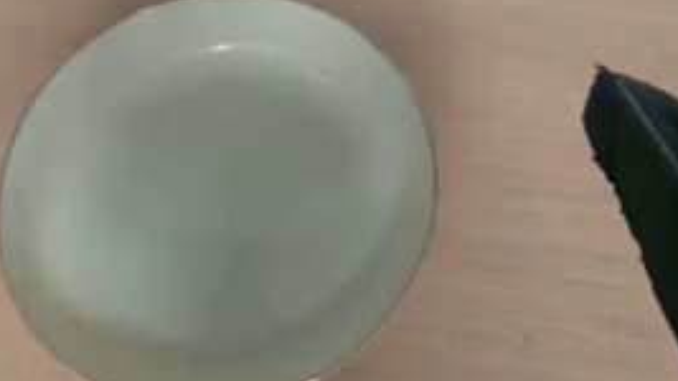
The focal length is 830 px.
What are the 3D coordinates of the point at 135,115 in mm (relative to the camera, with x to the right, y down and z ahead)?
(-71, -26, 285)

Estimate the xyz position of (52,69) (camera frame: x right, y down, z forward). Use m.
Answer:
(-0.107, -0.045, 0.297)

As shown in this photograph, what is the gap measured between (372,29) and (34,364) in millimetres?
159

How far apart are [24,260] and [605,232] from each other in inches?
6.97

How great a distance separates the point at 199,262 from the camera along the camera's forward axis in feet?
0.855

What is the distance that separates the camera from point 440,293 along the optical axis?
0.253 meters

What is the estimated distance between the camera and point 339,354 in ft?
0.804

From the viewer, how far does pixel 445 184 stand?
267 mm

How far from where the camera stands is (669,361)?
0.792ft

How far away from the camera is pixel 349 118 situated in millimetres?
279

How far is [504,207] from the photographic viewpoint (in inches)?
10.36

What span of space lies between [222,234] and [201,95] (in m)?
0.054

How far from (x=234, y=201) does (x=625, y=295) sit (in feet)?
0.384

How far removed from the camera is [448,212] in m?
0.263

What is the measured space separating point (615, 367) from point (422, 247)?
0.195 feet

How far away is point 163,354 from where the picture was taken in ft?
0.814

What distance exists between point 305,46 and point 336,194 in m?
0.058

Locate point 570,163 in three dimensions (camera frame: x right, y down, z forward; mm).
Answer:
(70, -9, 267)
